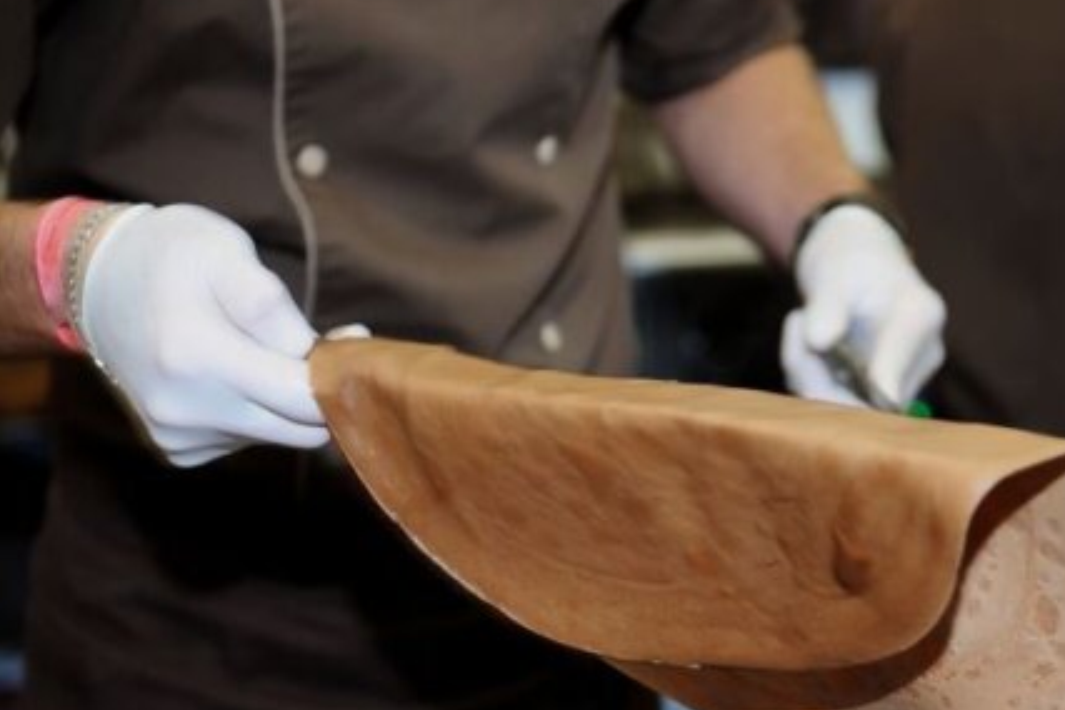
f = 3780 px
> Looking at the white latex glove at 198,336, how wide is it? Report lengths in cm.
around 8 centimetres
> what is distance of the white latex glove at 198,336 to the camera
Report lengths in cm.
around 155 centimetres
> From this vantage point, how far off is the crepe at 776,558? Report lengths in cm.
around 135 centimetres
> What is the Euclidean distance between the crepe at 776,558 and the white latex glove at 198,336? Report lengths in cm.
around 33 centimetres
